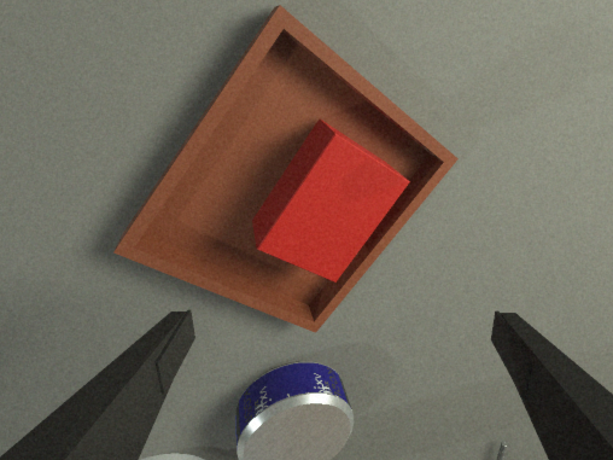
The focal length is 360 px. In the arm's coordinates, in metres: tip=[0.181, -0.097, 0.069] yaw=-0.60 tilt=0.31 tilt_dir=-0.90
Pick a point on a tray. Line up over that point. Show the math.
Tray: pixel (256, 161)
Spot straight below the gripper: (303, 227)
Offset right in the image: about -0.019 m
Offset up in the image: about 0.027 m
Image right, in the arm's axes = (cos(yaw), sin(yaw)) = (cos(-0.60), sin(-0.60)) = (0.825, -0.565)
Image up, in the arm's axes = (-sin(yaw), cos(yaw)) = (0.565, 0.825)
Move = offset right * image right + offset up * image up = -0.019 * (0.825, -0.565) + 0.027 * (0.565, 0.825) = (0.000, 0.033) m
Target = tip + move = (0.181, -0.097) + (0.000, 0.033) = (0.181, -0.064) m
Distance to move = sqrt(0.000^2 + 0.033^2) = 0.033 m
Already lined up (within 0.02 m)? 0.033 >= 0.02, so no
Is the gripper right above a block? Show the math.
Block: pixel (326, 203)
Spot straight below the gripper: (303, 227)
Offset right in the image: about 0.013 m
Offset up in the image: about 0.013 m
Image right, in the arm's axes = (cos(yaw), sin(yaw)) = (cos(-0.60), sin(-0.60)) = (0.825, -0.565)
Image up, in the arm's axes = (-sin(yaw), cos(yaw)) = (0.565, 0.825)
Move = offset right * image right + offset up * image up = 0.013 * (0.825, -0.565) + 0.013 * (0.565, 0.825) = (0.018, 0.003) m
Target = tip + move = (0.181, -0.097) + (0.018, 0.003) = (0.199, -0.094) m
Distance to move = sqrt(0.018^2 + 0.003^2) = 0.018 m
Lined up (within 0.02 m)? 0.018 < 0.02, so yes
